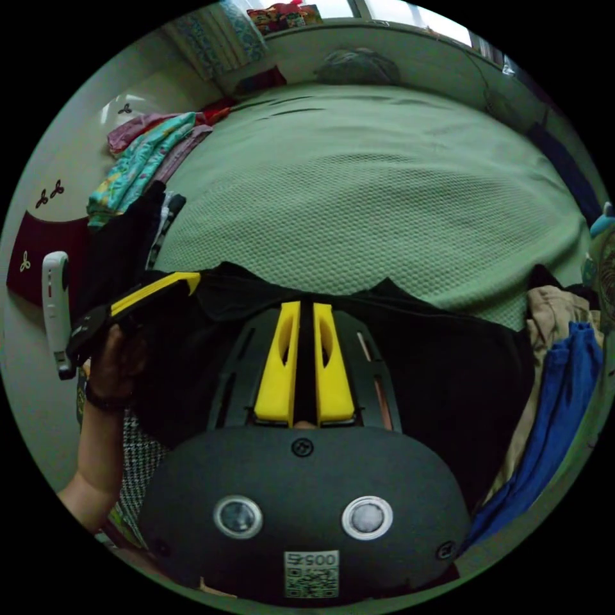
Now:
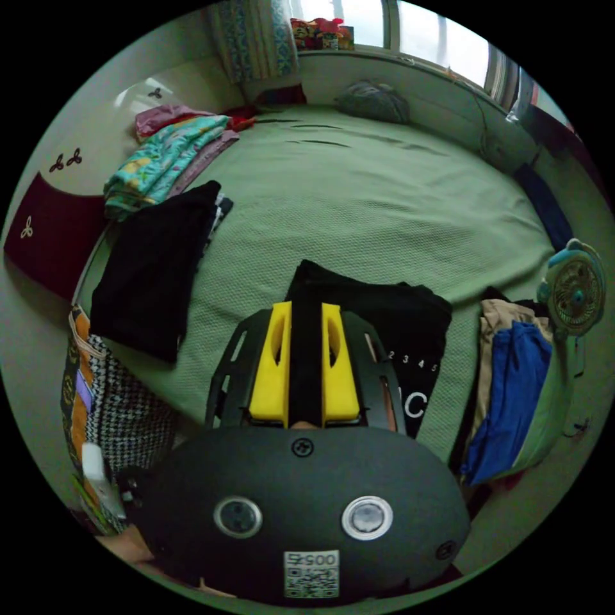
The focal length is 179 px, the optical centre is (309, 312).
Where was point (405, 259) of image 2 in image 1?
[398, 226]
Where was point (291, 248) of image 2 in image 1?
[230, 238]
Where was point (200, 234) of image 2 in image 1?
[142, 243]
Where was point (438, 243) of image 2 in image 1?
[452, 200]
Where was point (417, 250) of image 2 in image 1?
[419, 211]
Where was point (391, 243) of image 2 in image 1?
[374, 205]
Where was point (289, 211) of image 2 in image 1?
[236, 191]
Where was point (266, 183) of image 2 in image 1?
[222, 167]
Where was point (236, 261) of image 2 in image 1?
[177, 265]
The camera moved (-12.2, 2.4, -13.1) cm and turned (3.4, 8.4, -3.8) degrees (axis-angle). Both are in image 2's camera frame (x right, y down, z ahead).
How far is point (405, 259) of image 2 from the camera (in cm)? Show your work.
Same point in image 1: (398, 226)
Lens distortion: too large to triangulate
Depth ≈ 37.2 cm
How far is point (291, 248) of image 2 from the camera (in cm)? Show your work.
Same point in image 1: (230, 238)
Lens distortion: too large to triangulate
Depth ≈ 38.8 cm
